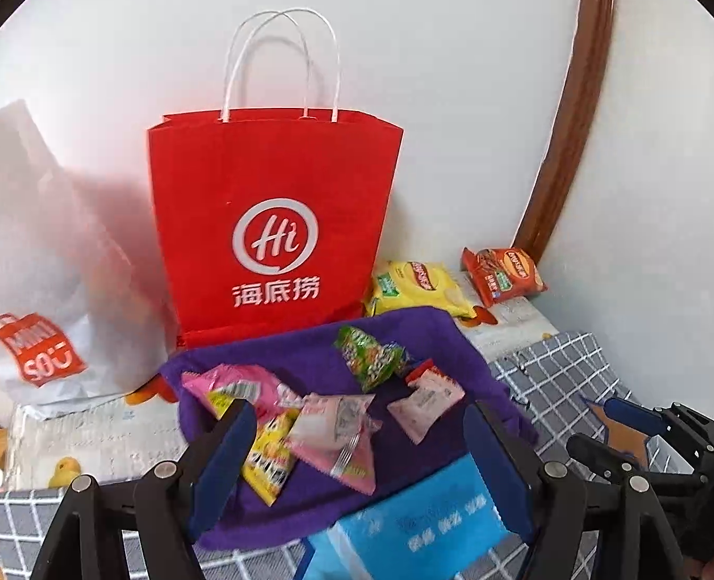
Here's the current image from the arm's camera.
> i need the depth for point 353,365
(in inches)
14.1 in
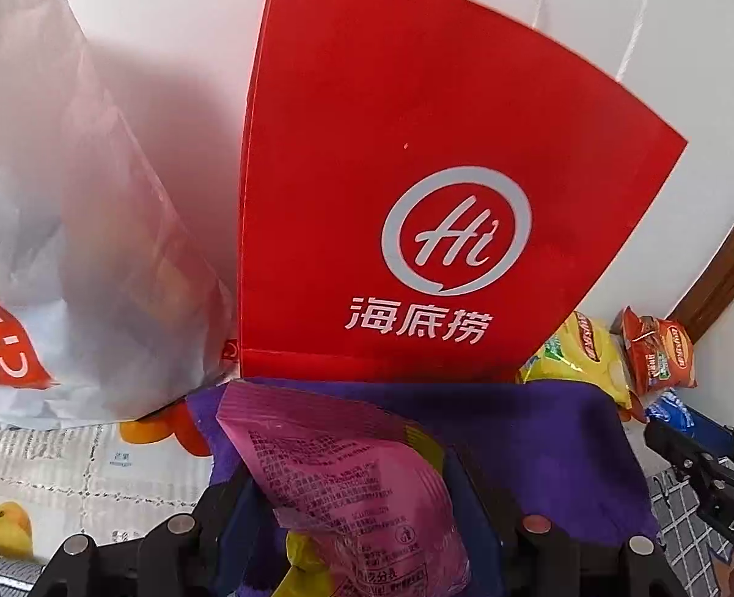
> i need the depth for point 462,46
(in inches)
4.9 in
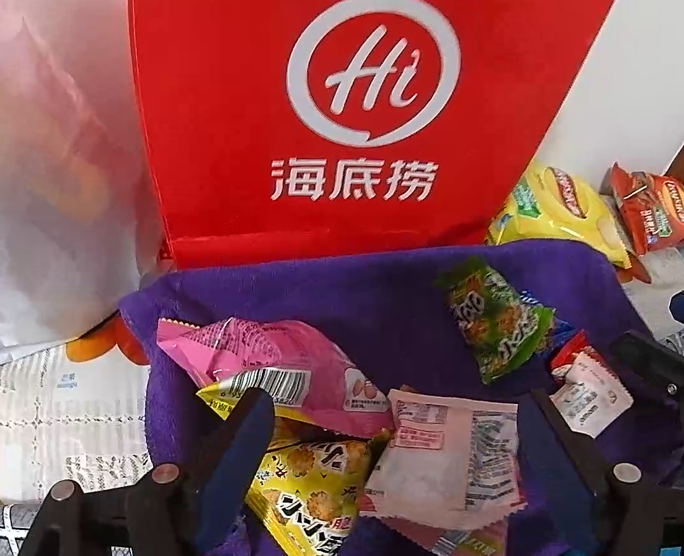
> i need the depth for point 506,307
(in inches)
8.6 in
